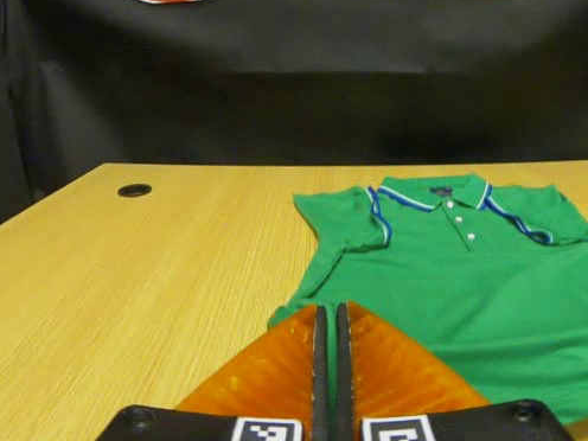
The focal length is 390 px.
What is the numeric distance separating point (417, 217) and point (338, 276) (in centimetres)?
16.1

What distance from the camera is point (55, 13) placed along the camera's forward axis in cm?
57.0

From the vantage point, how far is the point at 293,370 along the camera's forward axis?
104 mm

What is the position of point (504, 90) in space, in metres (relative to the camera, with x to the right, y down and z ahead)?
(0.383, -0.258, 0.575)

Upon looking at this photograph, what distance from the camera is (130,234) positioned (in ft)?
1.460

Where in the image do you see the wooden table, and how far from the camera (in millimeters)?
[71,299], 313 millimeters

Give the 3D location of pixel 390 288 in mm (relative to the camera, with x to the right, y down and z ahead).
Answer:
(81, 68, 315)

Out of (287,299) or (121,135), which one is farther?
(121,135)

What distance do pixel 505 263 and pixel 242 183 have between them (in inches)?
16.45

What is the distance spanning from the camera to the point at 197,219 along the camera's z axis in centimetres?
48.3

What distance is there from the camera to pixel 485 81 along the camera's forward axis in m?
0.573

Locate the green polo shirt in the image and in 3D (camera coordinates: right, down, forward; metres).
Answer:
(510, 299), at (0.176, 0.082, 0.274)

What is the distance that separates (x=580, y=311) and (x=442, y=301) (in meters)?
0.120

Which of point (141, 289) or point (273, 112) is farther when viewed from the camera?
point (273, 112)

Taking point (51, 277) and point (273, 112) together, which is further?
point (273, 112)

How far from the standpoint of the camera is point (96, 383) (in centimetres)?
22.5

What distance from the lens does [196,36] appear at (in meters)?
0.602

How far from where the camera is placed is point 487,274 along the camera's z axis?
0.313 metres

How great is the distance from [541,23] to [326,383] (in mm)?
742
